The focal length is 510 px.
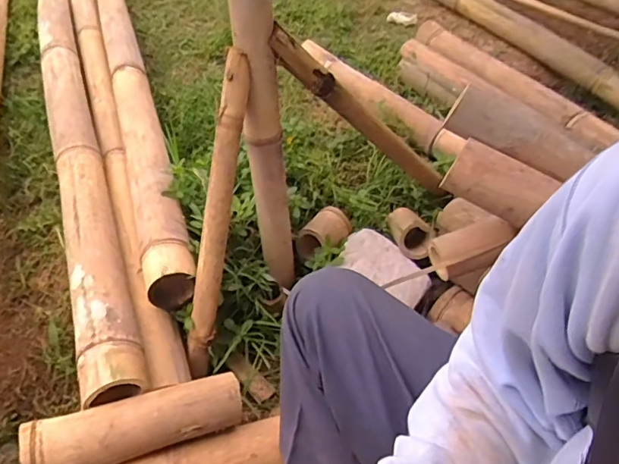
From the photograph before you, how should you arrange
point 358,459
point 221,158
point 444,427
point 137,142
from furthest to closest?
point 137,142, point 221,158, point 358,459, point 444,427

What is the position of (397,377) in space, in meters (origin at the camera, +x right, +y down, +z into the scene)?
(0.088, 0.145, 0.507)

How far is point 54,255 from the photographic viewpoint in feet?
3.174

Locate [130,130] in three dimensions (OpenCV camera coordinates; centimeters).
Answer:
(-36.7, -20.9, 103.6)

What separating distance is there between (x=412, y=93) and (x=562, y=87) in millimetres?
472

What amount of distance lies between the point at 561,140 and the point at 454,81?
64.4 centimetres

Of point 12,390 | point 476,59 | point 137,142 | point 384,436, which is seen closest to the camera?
point 384,436

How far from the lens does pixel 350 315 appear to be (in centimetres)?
52.5

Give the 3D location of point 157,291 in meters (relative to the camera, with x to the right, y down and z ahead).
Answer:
(-0.247, 0.097, 0.822)

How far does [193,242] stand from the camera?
2.754 ft

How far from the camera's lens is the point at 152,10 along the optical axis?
1650 millimetres

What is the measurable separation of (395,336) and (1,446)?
64.3 centimetres

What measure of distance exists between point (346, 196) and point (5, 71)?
96.3cm

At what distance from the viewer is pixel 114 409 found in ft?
2.107

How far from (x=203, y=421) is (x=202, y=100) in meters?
0.875

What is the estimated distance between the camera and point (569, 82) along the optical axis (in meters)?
1.470

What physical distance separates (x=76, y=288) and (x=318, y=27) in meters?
1.215

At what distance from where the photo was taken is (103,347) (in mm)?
682

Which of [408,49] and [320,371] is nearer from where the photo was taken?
[320,371]

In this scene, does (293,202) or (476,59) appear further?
(476,59)

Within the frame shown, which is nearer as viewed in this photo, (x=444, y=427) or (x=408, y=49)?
(x=444, y=427)

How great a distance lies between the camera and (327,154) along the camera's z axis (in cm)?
116.8

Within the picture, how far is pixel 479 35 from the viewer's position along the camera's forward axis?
5.354 feet
